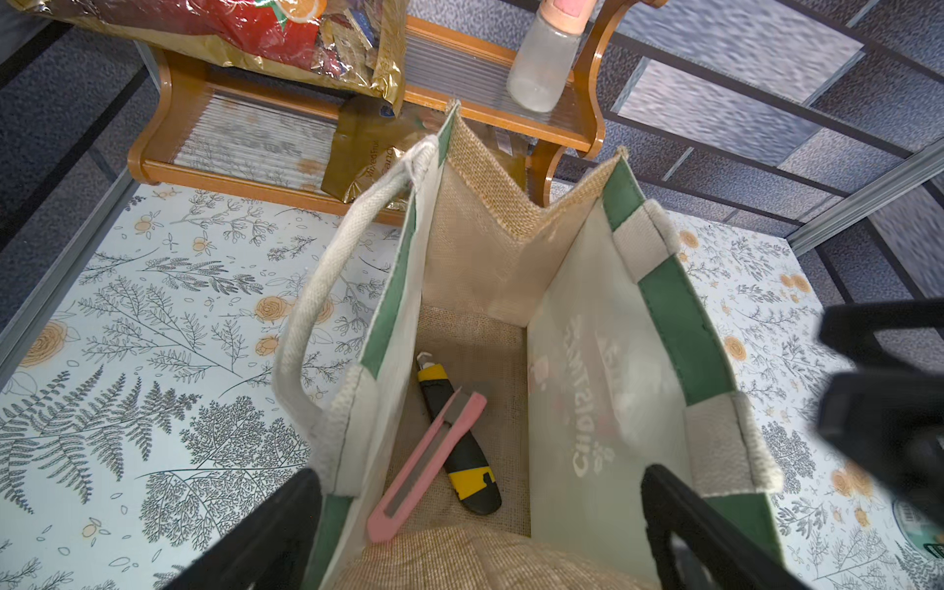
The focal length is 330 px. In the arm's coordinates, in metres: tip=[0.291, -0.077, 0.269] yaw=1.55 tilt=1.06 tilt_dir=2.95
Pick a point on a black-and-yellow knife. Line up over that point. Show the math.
Black-and-yellow knife: pixel (467, 468)
Where the gripper would land: (400, 505)
Error right in the image ≈ 0.057 m
Error up in the image ≈ 0.027 m
Image right, in the arm's axes = (cos(yaw), sin(yaw)) = (cos(1.55), sin(1.55)) = (0.021, 1.000)
Image up, in the arm's axes = (-sin(yaw), cos(yaw)) = (-1.000, 0.021)
Move = error right × image right + error up × image up = 0.057 × (0.021, 1.000) + 0.027 × (-1.000, 0.021) = (-0.026, 0.058) m
Goal = tip + move = (0.291, -0.077) + (-0.026, 0.058) = (0.265, -0.019) m
Distance to move = √((-0.026)² + 0.058²) = 0.064 m
Already lined up (within 0.02 m)? 0.064 ≥ 0.02, so no
